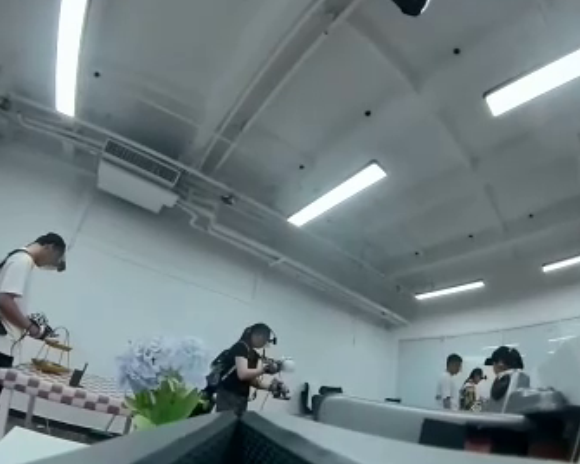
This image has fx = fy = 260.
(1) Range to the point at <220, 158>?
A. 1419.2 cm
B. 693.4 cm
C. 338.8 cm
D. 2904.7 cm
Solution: C
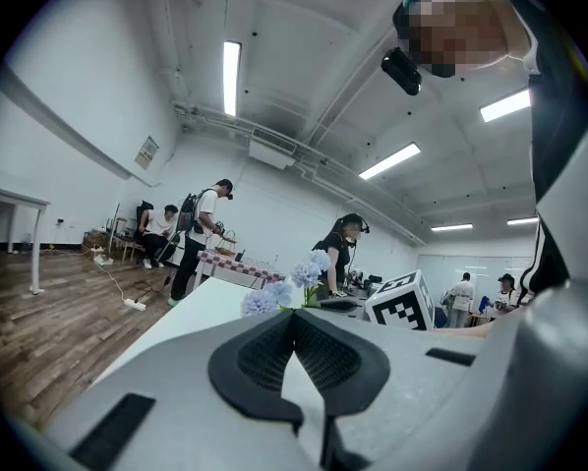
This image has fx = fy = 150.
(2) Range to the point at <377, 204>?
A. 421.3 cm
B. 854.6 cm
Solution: A
